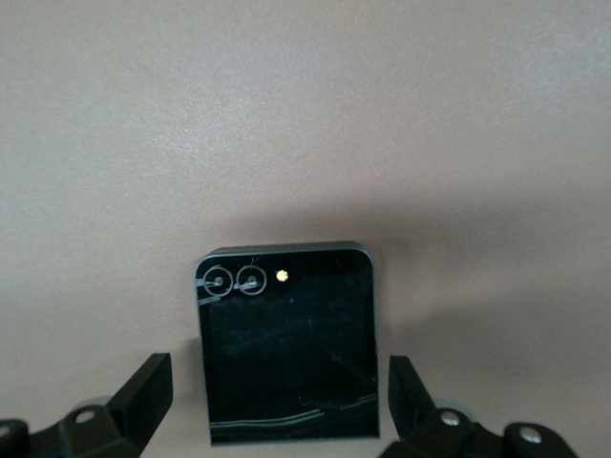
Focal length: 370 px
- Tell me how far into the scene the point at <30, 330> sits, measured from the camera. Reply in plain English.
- The point at <30, 330> has a depth from the camera of 16.3 cm.
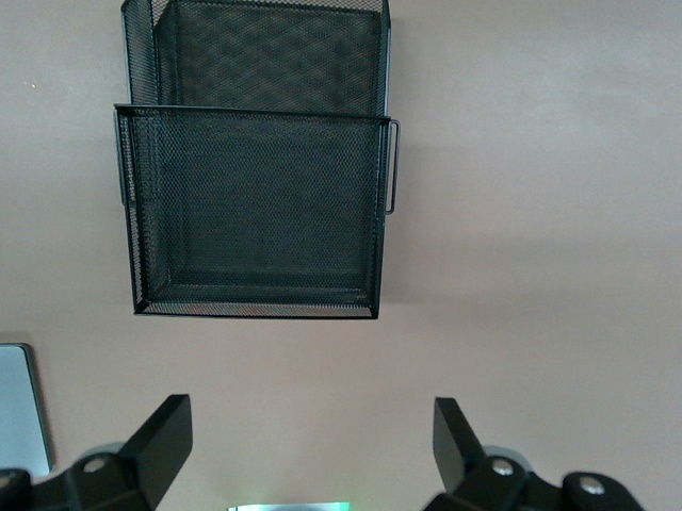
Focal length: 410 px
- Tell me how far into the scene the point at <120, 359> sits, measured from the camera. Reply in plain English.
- The point at <120, 359> has a depth from the camera of 58.1 cm.
